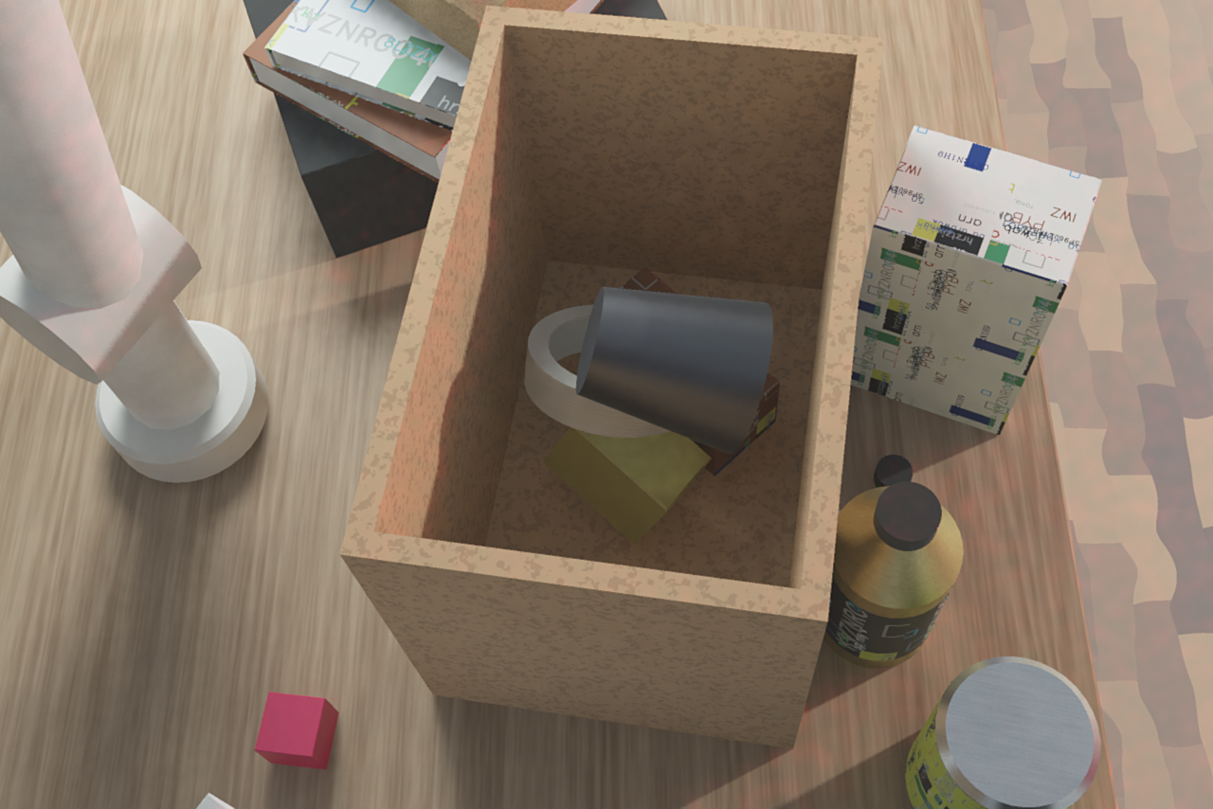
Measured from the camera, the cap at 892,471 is 31 inches away.
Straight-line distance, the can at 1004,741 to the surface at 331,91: 20 inches.
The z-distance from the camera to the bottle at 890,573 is 25 inches.
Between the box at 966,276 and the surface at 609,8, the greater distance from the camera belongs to the surface at 609,8.
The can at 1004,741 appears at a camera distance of 24 inches.
